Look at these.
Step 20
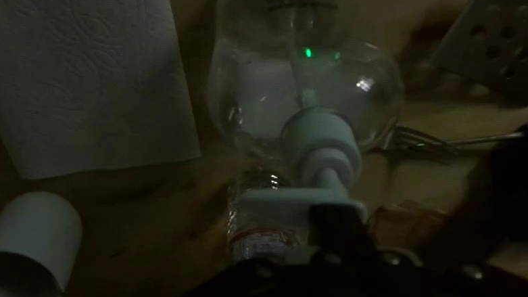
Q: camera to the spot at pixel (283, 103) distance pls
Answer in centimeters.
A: 23.4
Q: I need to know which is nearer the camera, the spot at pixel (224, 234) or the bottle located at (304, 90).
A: bottle located at (304, 90)
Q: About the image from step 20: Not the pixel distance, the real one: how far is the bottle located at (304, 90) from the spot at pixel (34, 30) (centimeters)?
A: 25.8
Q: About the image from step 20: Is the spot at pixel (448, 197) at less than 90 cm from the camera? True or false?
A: True.
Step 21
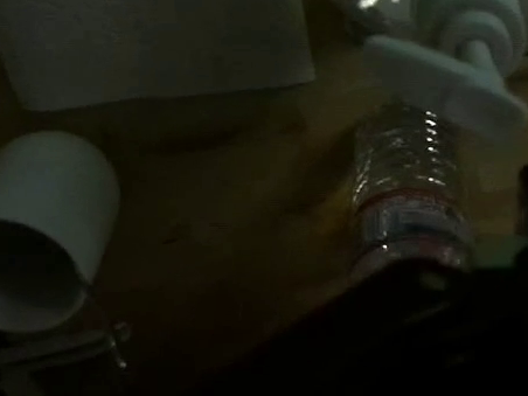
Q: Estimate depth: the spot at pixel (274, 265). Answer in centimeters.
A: 59.0
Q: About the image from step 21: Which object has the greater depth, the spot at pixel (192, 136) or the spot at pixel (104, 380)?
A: spot at pixel (104, 380)
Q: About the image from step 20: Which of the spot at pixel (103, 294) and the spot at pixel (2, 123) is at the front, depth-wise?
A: spot at pixel (2, 123)
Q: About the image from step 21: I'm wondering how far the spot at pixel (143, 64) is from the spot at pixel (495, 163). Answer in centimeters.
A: 22.0
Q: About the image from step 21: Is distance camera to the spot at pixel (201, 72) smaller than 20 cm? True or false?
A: False.
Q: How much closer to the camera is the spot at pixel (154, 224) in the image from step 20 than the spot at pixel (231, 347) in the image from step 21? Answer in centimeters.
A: 14.7
